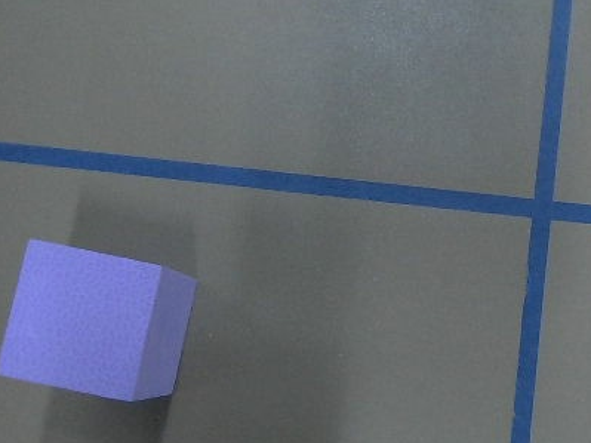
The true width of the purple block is 79 millimeters.
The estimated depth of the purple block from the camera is 295 millimeters.
